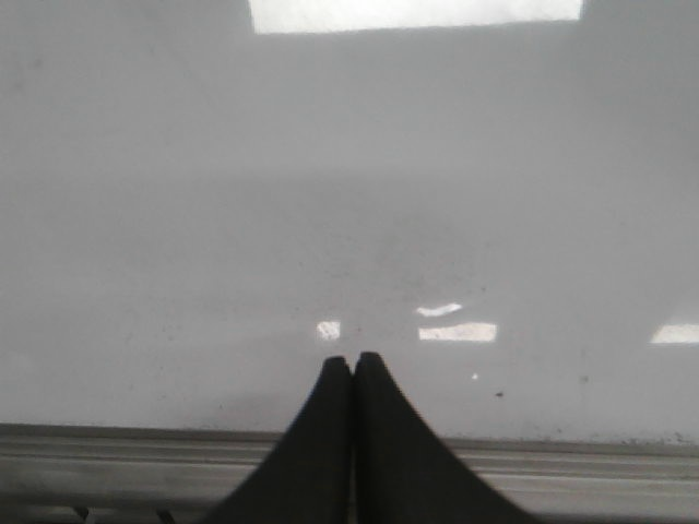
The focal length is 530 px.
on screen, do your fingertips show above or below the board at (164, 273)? below
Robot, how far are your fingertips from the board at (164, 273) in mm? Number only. 83
